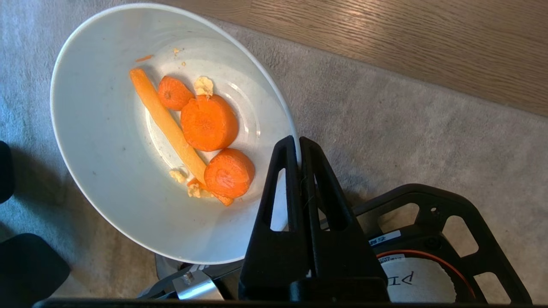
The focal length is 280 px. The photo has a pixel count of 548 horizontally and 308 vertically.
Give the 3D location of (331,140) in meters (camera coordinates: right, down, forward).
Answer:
(0.148, -0.043, 0.735)

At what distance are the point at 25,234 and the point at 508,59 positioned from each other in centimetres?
163.8

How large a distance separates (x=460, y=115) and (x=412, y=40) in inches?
8.32

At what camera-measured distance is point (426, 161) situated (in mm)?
700

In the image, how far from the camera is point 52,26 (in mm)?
810

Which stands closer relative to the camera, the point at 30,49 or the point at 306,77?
the point at 306,77

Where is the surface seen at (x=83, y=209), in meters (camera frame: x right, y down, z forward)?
(-0.685, 0.186, 0.975)

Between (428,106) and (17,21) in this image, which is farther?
(17,21)

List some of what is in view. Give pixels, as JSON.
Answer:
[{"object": "dish", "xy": [107, 179]}, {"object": "scraps", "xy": [201, 137]}]

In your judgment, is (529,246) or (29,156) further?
(29,156)

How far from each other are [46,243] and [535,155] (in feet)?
5.26

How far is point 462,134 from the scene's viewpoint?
66.4 centimetres

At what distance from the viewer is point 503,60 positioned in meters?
0.61

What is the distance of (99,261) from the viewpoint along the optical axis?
3.394 feet

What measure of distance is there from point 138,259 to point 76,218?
274 mm

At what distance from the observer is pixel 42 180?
3.228 ft

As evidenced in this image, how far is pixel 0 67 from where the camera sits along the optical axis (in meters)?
0.89

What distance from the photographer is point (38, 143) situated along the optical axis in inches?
37.07
